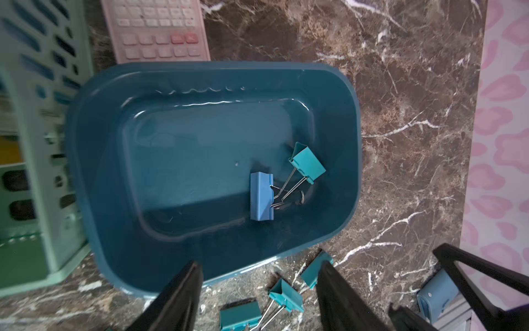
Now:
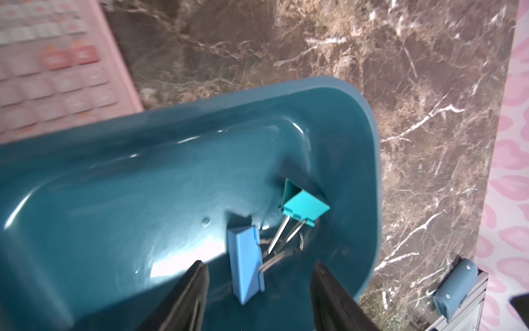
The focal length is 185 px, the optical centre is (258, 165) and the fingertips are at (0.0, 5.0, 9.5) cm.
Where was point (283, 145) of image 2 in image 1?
[296, 121]
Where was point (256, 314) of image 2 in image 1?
[266, 236]
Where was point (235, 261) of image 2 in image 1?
[255, 193]
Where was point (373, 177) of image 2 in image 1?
[356, 149]
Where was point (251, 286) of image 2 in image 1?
[264, 213]
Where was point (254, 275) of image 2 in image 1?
[267, 207]
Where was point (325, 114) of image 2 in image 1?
[325, 96]
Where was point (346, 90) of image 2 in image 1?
[338, 75]
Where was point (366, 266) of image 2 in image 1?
[343, 219]
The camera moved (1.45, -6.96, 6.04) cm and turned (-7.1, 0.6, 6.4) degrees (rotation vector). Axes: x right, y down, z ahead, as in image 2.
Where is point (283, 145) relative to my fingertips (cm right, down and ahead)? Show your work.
Match in image 1: (296, 121)
Lens distortion: small
Without the rotation = (296, 121) rotated by (7.1, -0.6, -6.4) degrees = (289, 92)
Shift in y = 92 - 145 = -53 px
Pixels from centre = 92 - 165 = -73 px
Depth = (focal length * move down - pixels from centre * move ahead) / shift = (185 * (-6.96) - (-73) * 6.04) / (-53) = (-1287.6 - (-440.92)) / (-53) = -846.68 / (-53) = 16.0 cm
Right of the camera = (x - centre x) * depth / focal length = (283 - 258) * 16.0 / 185 = 2.2 cm
Down from the camera = (y - centre y) * depth / focal length = (145 - 165) * 16.0 / 185 = -1.7 cm
From the fingertips = (right, down, depth) - fingertips = (2.2, -1.7, 16.0) - (0.0, 5.0, 9.5) = (2.2, -6.7, 6.5) cm
If I closed now, would that point be between the fingertips? no
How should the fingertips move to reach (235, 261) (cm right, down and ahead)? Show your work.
Match in image 1: (255, 193)
Lens distortion: small
Without the rotation = (255, 193) rotated by (7.1, -0.6, -6.4) degrees = (255, 170)
Shift in y = 170 - 261 = -91 px
Pixels from centre = 170 - 165 = 5 px
Depth = (focal length * move down - pixels from centre * move ahead) / shift = (185 * (-6.96) - 5 * 6.04) / (-91) = (-1287.6 - 30.2) / (-91) = -1317.8 / (-91) = 14.5 cm
Right of the camera: about -1.8 cm
Down from the camera: about 7.1 cm
From the fingertips = (right, down, depth) - fingertips = (-1.8, 7.1, 14.5) - (0.0, 5.0, 9.5) = (-1.8, 2.1, 5.0) cm
If I closed now, would that point be between the fingertips? no
